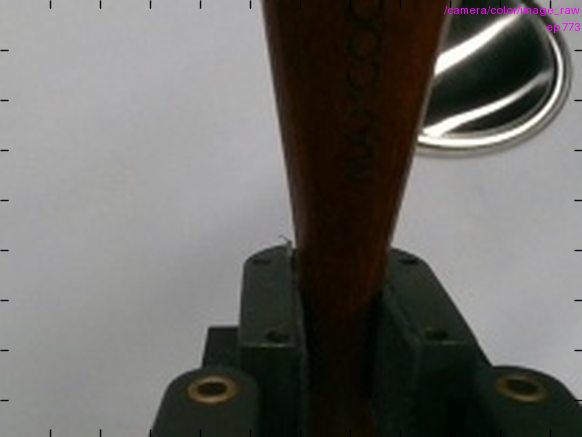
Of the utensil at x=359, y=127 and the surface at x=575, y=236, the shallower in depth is the utensil at x=359, y=127.
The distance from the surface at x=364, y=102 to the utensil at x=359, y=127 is 0.3 centimetres.
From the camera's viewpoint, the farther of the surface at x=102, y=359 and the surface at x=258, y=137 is the surface at x=258, y=137.
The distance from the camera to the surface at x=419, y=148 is 28.0 centimetres.
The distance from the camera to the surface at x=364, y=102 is 6.7 centimetres.
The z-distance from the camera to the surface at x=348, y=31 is 6.2 centimetres.
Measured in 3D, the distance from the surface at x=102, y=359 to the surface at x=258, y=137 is 12.2 centimetres.
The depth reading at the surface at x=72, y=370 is 21.2 centimetres.
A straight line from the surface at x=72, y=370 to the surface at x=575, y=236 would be 21.3 centimetres long.
